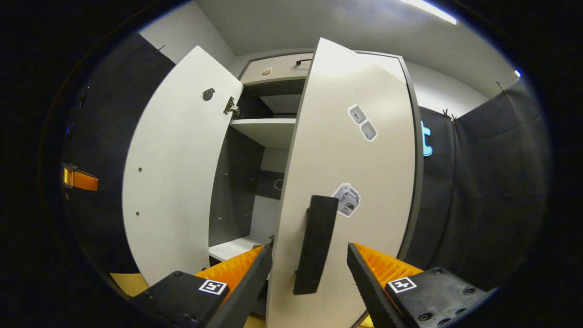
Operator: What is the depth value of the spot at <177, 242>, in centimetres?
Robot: 29.3 centimetres
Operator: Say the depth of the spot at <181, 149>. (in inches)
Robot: 13.1 inches
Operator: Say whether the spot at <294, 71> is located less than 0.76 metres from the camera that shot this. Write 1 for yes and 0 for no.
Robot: 1
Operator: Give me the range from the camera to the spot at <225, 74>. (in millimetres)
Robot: 412 millimetres
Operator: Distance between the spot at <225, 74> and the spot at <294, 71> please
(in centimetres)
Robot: 21.6 centimetres
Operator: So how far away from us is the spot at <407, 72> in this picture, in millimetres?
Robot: 321 millimetres
